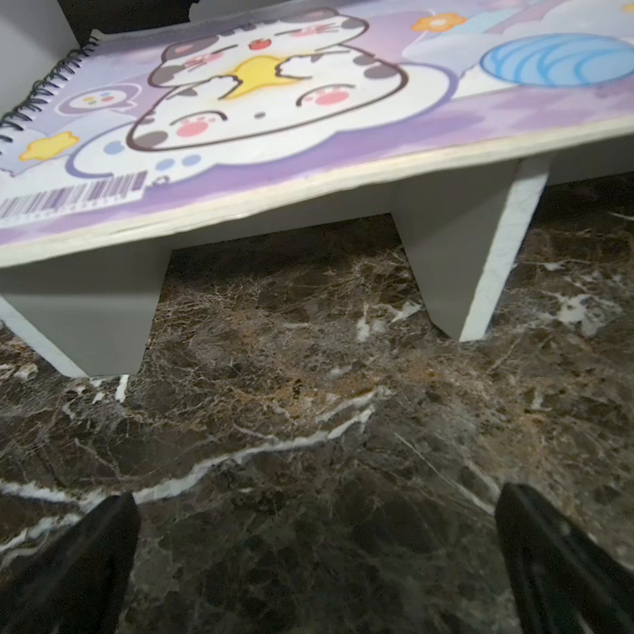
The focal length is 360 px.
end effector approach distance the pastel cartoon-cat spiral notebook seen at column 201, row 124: 0.067 meters
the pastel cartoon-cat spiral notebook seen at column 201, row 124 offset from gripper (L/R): Left by 0.035 meters
